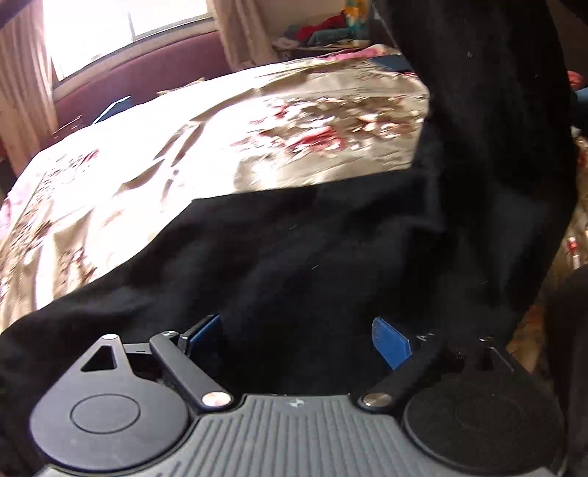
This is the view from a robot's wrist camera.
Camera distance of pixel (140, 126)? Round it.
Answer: 58 centimeters
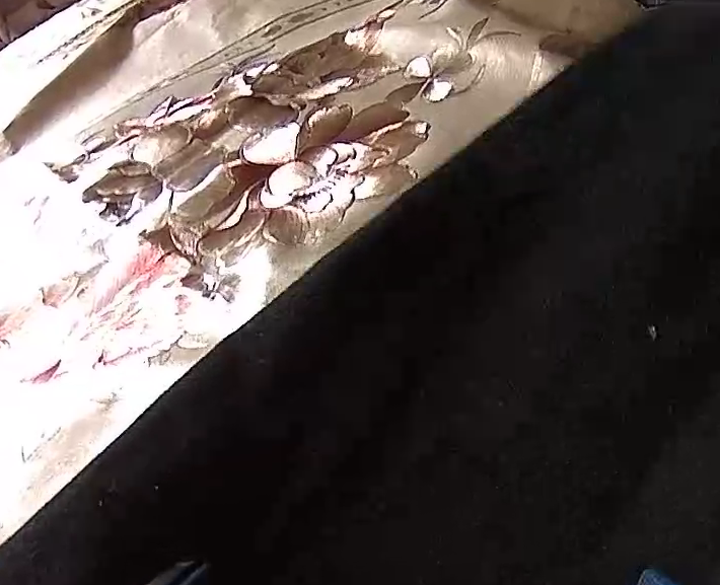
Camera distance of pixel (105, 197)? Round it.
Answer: 43 centimeters
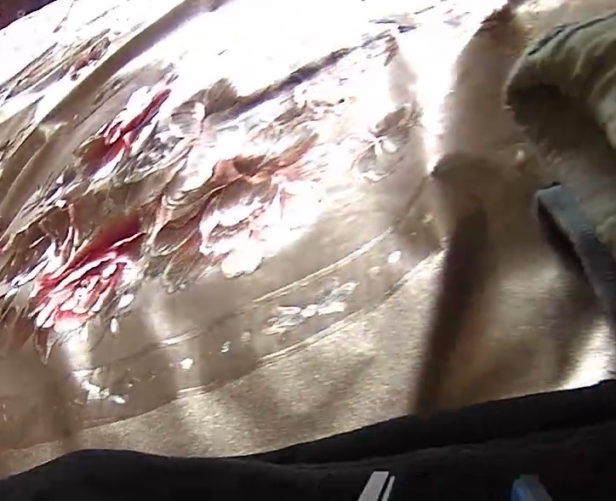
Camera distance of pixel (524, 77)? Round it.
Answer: 20 centimeters
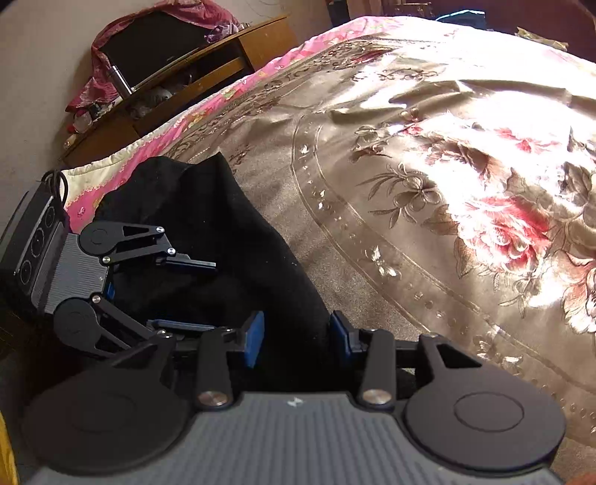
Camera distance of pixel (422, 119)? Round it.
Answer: 27 centimeters
